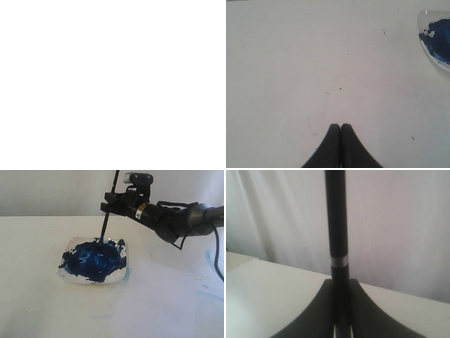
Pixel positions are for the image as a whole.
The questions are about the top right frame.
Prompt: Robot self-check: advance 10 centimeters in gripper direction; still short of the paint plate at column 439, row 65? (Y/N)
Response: Y

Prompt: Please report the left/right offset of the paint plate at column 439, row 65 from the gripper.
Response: For the paint plate at column 439, row 65: 168 millimeters right.

